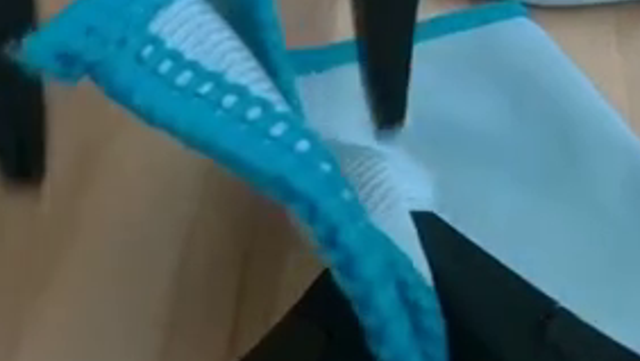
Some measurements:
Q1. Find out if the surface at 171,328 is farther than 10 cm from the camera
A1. yes

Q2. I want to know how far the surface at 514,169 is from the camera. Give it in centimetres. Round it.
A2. about 19 cm

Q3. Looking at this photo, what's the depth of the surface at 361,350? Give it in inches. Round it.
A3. about 3 in

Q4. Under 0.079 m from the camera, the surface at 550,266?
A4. no

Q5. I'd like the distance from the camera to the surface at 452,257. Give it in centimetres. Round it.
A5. about 9 cm

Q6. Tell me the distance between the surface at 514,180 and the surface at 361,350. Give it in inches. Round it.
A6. about 5 in

